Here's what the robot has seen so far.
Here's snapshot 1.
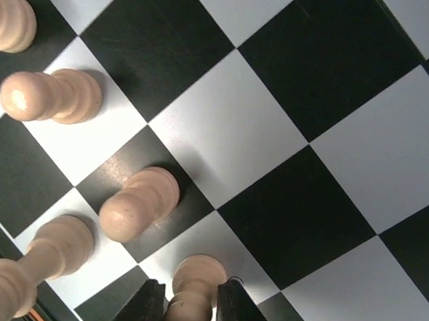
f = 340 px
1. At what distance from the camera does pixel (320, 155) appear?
around 93 millimeters
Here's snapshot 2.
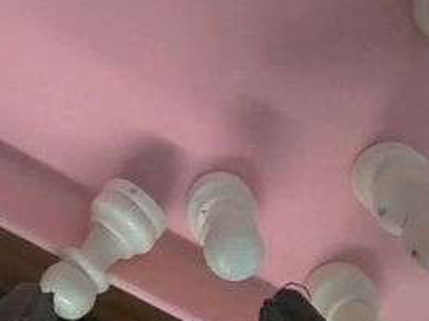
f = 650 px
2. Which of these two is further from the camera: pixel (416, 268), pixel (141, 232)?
pixel (416, 268)
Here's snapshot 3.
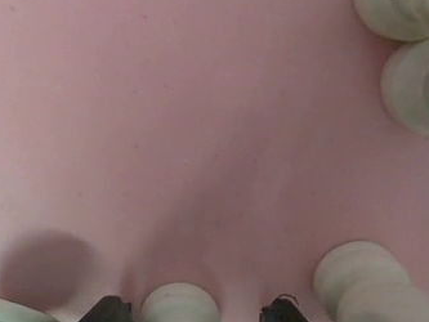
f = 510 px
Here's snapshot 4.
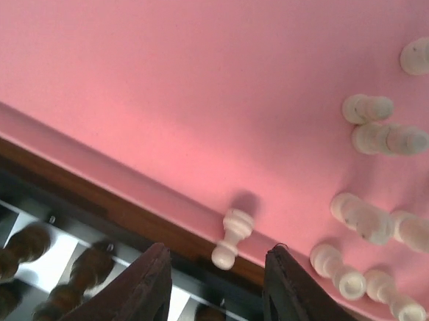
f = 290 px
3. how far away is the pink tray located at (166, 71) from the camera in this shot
around 148 millimeters
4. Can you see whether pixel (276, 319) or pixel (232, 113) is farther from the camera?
pixel (232, 113)
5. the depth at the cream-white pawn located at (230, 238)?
around 143 millimeters
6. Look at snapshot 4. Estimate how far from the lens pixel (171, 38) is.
around 146 millimeters
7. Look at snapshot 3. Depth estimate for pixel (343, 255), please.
around 96 millimeters
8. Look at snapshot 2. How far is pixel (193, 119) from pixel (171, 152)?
around 9 millimeters
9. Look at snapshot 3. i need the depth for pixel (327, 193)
around 95 millimeters
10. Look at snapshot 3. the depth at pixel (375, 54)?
around 88 millimeters
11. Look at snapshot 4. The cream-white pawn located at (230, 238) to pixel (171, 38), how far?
around 105 millimeters
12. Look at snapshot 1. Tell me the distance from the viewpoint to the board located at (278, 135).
around 94 millimeters
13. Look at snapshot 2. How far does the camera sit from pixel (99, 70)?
around 136 millimeters
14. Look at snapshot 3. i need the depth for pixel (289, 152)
around 92 millimeters
